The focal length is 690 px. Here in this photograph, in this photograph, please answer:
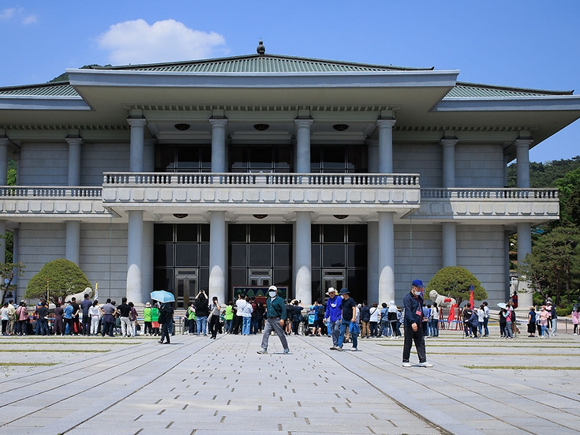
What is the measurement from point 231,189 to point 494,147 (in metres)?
18.8

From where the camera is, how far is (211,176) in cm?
3917

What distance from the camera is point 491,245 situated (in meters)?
46.1

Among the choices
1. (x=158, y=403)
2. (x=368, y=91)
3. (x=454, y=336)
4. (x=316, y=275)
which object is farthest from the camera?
(x=316, y=275)

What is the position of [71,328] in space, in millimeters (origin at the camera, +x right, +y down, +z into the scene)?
(-9641, 4872, 29823)

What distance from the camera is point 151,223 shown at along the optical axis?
144 feet

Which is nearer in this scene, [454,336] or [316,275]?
[454,336]

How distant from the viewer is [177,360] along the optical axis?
16.1 meters

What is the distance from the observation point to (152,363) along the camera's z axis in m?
15.2

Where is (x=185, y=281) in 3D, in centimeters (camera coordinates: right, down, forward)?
(-689, 419, 4476)

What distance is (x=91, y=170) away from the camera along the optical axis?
4516 centimetres

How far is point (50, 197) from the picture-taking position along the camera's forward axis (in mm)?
41670

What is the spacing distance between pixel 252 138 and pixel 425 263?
551 inches

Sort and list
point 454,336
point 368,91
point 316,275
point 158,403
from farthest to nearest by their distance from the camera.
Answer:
point 316,275 → point 368,91 → point 454,336 → point 158,403

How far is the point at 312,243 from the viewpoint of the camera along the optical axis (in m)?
45.9

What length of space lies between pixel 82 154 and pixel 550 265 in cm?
3139

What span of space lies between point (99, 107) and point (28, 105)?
4213 millimetres

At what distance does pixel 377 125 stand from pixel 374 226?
22.1ft

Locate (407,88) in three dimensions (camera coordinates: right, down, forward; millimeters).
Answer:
(6316, -6962, 37433)

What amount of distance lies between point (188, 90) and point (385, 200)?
12.6m

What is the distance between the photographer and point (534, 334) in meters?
33.8

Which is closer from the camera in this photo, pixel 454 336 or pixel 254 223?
pixel 454 336
